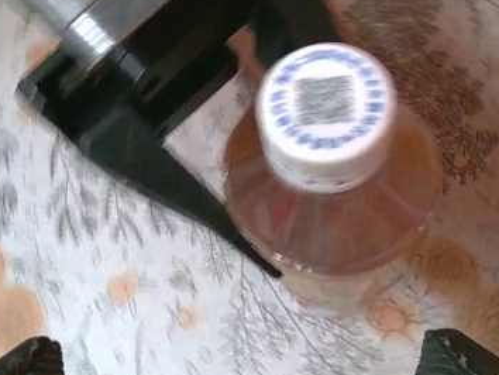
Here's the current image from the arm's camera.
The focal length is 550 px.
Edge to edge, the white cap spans 29 mm.
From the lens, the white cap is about 118 mm away.
